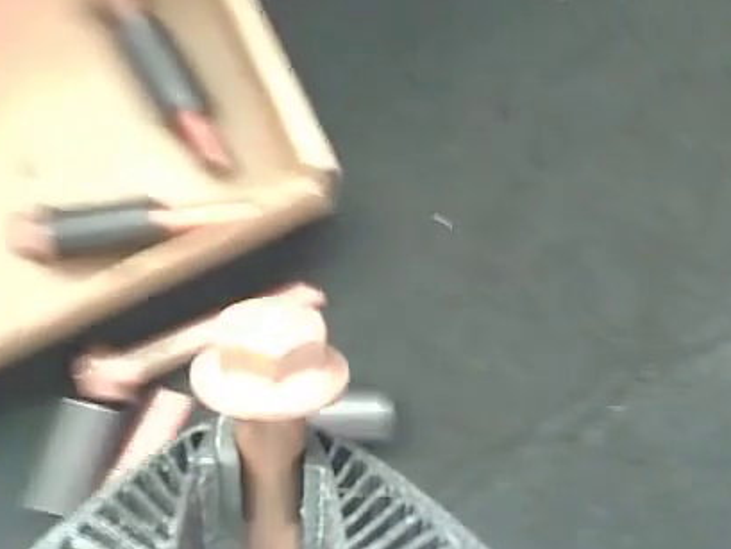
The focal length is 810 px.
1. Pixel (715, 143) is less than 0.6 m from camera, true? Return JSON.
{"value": true}
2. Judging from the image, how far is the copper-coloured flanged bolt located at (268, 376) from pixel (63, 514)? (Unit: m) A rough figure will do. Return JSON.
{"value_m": 0.16}
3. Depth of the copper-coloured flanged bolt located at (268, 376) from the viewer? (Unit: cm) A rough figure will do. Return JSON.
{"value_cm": 11}
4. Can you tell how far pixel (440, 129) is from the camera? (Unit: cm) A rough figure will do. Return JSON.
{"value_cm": 27}
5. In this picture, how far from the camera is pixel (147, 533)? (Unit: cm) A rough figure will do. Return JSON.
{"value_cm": 10}
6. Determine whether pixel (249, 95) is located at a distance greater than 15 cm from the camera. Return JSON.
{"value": true}
